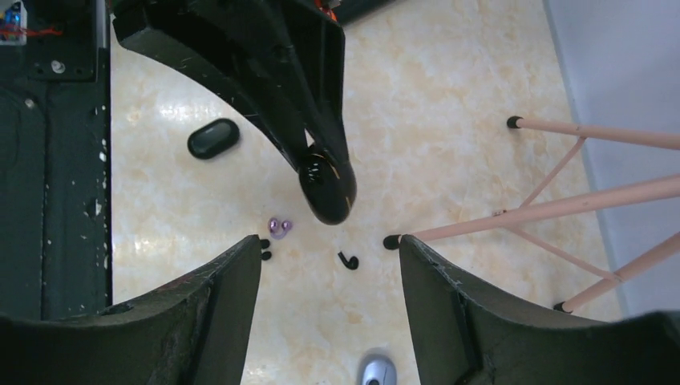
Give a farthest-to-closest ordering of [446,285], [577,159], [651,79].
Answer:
[577,159] > [651,79] > [446,285]

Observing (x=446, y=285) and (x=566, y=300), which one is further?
(x=566, y=300)

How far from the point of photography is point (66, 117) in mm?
412

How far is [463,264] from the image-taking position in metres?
0.49

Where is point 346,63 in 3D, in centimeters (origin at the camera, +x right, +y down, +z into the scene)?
(0.8, -19.4, 51.2)

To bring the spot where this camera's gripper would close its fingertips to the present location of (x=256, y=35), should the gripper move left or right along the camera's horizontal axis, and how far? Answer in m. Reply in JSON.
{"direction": "left", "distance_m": 0.031}

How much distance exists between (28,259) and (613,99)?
0.83 m

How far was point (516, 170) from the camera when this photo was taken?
0.54 meters

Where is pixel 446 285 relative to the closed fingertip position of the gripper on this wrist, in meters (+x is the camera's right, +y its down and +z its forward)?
(0.032, 0.004, -0.057)

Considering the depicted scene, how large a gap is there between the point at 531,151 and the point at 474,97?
128 mm

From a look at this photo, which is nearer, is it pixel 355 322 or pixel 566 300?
pixel 355 322

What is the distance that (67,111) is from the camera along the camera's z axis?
1.358 feet

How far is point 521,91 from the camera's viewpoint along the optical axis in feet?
1.89

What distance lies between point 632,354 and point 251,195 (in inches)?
17.06

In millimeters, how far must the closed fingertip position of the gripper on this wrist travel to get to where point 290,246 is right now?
304

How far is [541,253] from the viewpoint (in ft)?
1.72

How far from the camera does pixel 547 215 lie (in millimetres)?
317

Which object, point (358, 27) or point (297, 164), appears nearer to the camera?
point (297, 164)

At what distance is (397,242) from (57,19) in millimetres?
503

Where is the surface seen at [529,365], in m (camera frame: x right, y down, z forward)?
(0.029, 0.026, 0.053)

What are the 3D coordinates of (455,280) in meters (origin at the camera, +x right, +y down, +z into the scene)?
(0.032, 0.024, 0.096)

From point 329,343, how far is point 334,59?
0.35m

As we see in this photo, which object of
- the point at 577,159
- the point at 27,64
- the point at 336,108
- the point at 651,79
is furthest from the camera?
the point at 577,159

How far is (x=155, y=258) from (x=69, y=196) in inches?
4.78

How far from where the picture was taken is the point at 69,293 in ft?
1.24

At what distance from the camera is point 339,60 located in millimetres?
203

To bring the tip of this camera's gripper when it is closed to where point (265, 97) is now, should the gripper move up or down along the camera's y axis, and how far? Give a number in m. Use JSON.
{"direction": "up", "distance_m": 0.074}
